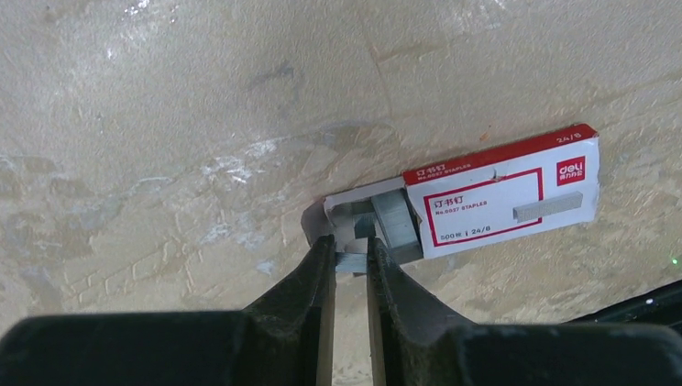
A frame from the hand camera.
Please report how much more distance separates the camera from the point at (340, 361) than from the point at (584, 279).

1.1 inches

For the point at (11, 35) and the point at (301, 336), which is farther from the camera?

the point at (11, 35)

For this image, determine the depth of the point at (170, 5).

4.5 inches

